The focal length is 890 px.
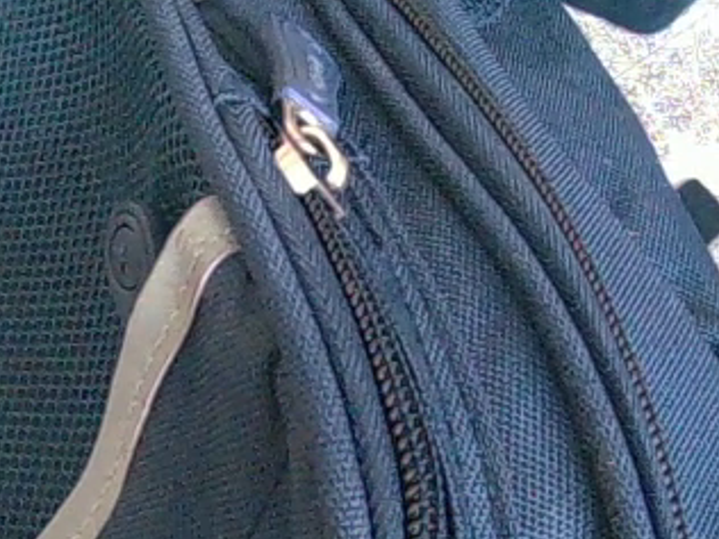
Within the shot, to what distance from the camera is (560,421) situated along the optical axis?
0.099 metres

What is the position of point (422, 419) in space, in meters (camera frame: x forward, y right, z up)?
(0.091, 0.006, -0.016)

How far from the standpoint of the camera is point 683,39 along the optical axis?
397 millimetres

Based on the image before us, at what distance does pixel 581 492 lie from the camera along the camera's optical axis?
9.7 centimetres

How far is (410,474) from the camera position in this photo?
0.290 feet

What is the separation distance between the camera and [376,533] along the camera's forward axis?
8.5 centimetres

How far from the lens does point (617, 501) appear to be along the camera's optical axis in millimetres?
96

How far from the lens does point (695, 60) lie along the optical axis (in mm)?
394

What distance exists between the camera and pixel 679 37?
397 mm

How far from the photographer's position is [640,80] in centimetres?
38.6
